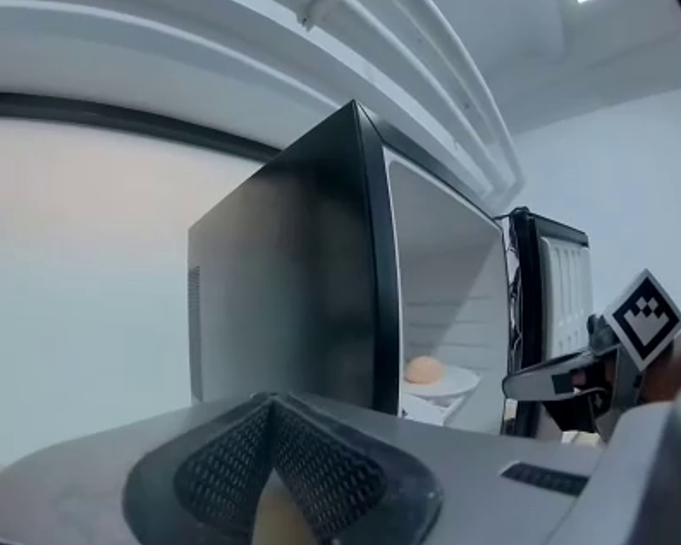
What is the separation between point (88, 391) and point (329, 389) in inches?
33.23

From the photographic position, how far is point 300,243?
173 mm

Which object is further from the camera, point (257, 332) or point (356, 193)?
point (257, 332)

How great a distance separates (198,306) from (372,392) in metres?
0.279

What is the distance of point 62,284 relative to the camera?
0.473 m

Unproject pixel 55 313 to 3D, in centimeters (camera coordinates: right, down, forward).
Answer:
(-78.8, 12.9, 45.1)

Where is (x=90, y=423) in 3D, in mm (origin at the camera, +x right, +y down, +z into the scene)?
(-712, 481, 481)

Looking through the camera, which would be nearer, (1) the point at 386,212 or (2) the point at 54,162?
(1) the point at 386,212

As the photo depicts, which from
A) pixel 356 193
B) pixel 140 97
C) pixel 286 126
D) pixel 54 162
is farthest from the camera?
pixel 286 126

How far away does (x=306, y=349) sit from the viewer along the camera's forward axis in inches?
6.50

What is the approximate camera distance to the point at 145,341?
0.646m

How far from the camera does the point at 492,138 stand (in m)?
1.654

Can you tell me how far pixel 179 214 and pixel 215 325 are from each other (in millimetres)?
703

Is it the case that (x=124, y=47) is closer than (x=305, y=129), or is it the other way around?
(x=124, y=47)

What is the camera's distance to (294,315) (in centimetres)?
17.4

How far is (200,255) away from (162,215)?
60.2 cm

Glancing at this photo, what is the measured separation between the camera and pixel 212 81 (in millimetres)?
637

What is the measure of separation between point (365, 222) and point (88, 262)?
84.7 cm

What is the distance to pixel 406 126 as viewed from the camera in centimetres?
140.7

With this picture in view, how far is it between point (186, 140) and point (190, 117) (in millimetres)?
87

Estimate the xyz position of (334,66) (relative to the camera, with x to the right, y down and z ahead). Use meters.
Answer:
(0.022, -0.842, 0.915)

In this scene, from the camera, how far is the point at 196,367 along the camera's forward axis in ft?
1.060

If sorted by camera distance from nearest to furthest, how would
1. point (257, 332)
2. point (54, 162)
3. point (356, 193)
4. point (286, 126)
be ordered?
1. point (356, 193)
2. point (257, 332)
3. point (54, 162)
4. point (286, 126)
